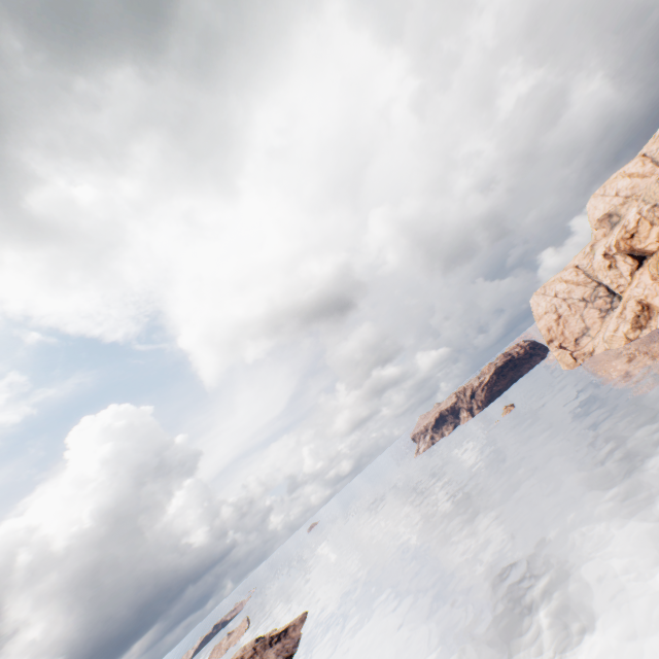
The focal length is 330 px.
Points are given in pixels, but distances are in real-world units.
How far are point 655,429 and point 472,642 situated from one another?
142 ft

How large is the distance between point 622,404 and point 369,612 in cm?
7131

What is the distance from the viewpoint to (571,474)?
198 feet

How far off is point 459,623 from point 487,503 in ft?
107

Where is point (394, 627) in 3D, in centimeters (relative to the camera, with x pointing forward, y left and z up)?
(6147, -1220, -5561)

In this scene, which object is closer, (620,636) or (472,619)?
(620,636)

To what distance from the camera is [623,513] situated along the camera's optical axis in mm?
43469

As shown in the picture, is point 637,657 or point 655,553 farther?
point 655,553

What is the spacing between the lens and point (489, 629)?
4384cm

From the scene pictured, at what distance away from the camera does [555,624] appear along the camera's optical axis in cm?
3725

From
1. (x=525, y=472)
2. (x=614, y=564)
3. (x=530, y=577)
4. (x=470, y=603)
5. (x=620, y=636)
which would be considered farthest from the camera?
(x=525, y=472)

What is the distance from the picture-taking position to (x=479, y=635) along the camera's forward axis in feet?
145

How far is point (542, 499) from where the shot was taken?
6062 centimetres

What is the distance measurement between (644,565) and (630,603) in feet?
15.6

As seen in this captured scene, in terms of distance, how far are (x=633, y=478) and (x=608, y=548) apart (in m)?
13.0

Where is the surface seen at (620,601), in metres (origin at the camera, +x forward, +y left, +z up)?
(33.88, -29.91, -28.00)

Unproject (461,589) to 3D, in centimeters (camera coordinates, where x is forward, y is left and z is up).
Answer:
(5591, -2245, -4411)

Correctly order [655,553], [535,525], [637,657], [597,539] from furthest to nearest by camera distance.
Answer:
[535,525] > [597,539] > [655,553] > [637,657]

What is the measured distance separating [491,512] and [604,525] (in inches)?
1189

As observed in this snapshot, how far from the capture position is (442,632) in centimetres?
5031

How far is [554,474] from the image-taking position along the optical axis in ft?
213

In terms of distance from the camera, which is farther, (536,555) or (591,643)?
(536,555)

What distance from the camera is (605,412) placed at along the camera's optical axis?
232 feet
